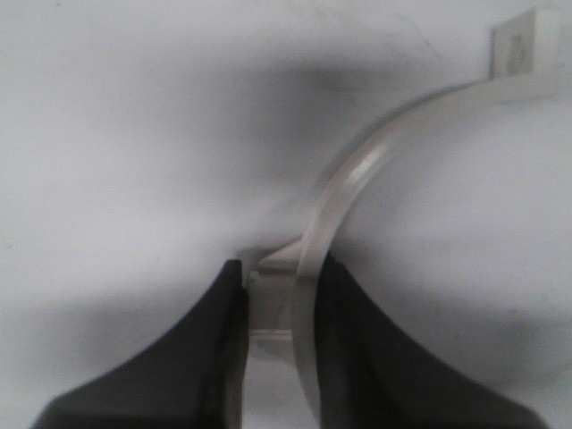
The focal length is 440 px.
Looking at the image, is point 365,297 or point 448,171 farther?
point 448,171

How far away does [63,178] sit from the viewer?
119mm

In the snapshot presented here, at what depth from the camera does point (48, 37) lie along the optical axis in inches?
4.50

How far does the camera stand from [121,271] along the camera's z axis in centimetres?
12.2

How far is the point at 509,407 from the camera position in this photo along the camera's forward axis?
6.2 cm

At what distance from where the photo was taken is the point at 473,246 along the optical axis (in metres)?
0.127

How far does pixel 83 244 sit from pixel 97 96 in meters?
0.040

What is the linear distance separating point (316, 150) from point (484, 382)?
0.086 m

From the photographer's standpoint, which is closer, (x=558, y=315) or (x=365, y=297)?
(x=365, y=297)

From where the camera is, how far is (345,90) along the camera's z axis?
0.391ft

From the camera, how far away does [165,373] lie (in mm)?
68

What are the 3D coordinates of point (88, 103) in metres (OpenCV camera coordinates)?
(-0.052, -0.024, 0.117)

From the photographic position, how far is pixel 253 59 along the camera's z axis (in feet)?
0.386

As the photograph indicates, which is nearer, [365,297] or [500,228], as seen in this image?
[365,297]

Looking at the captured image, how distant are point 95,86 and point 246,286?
6.8 centimetres

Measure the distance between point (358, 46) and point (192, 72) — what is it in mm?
45

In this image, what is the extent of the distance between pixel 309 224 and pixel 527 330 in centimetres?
7.3

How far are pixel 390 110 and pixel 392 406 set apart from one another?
80 mm

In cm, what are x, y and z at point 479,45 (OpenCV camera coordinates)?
(5.2, -4.0, 11.9)

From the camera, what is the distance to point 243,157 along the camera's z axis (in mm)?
120

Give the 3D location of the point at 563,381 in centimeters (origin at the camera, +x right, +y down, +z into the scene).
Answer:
(8.4, 5.7, 13.3)
